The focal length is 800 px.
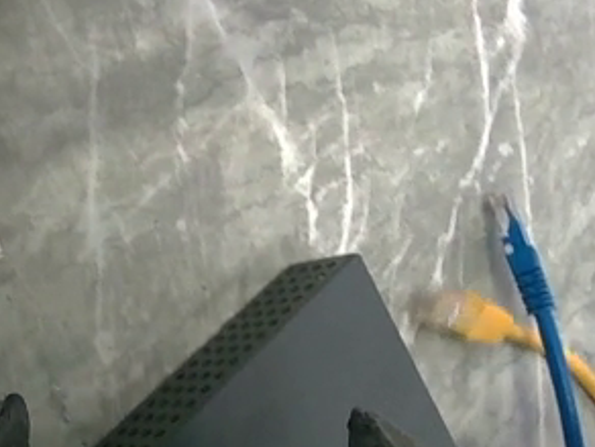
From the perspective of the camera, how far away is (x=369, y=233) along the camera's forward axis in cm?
24.4

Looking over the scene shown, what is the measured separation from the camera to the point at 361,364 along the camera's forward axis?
0.612 feet

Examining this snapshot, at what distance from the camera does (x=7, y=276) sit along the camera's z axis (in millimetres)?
162

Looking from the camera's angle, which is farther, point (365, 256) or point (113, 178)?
point (365, 256)

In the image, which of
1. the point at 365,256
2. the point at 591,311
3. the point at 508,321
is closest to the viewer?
the point at 365,256

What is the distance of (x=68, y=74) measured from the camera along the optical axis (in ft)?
0.593

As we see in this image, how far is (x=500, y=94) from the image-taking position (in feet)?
1.006

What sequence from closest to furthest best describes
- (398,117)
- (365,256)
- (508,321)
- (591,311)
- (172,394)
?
(172,394) < (365,256) < (398,117) < (508,321) < (591,311)

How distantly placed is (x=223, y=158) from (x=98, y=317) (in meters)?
0.056

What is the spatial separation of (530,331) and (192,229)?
152 millimetres

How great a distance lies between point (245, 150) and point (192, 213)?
0.026 metres

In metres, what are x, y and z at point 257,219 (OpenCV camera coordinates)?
(-0.011, -0.001, 0.214)

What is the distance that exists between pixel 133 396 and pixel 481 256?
0.149 meters

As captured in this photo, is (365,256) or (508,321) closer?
(365,256)

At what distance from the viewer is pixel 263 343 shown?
0.560 ft

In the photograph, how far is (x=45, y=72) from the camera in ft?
0.581

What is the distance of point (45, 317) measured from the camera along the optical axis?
16.6 centimetres

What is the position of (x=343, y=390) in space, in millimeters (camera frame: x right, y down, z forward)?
(10, 38, 181)

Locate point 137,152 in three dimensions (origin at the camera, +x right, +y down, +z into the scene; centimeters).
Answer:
(-3.8, -1.7, 19.0)

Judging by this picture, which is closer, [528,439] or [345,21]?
[345,21]

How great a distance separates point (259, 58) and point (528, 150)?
0.134 m

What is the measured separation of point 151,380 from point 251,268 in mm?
43

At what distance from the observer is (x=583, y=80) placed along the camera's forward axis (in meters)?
0.355
